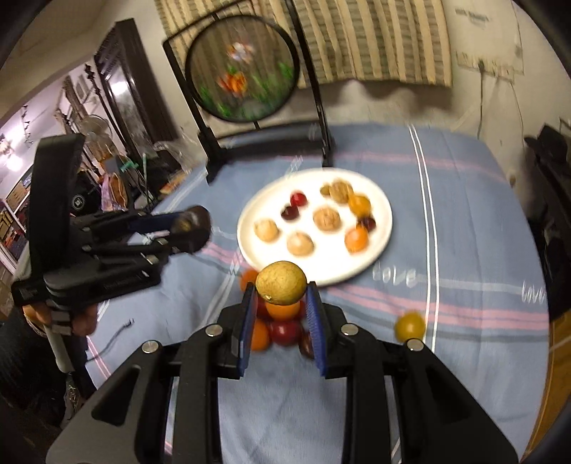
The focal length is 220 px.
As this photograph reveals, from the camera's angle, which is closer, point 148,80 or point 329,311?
point 329,311

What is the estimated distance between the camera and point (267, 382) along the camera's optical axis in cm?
22.2

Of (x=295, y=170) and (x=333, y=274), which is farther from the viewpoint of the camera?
(x=295, y=170)

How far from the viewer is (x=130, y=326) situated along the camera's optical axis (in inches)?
12.76

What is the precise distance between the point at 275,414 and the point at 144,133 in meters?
1.86

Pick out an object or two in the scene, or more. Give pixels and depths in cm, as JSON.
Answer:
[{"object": "plate", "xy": [328, 258], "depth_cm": 31.8}, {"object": "yellow-brown fruit", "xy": [281, 287], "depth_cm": 11.3}]

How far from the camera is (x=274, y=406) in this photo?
0.650ft

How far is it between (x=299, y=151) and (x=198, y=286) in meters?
0.40

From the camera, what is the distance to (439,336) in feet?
0.63

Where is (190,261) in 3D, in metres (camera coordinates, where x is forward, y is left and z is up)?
(0.401, 0.182, -0.055)

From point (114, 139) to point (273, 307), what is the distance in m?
2.32

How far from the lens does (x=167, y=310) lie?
0.33 metres

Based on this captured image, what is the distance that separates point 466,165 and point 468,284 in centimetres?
29.7

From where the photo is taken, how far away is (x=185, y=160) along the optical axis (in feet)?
3.82

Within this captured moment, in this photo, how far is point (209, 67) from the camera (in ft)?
1.32

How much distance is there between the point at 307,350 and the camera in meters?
0.23

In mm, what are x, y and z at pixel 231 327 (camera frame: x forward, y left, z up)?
(79, 20, -37)

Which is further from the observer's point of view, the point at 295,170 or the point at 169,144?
the point at 169,144
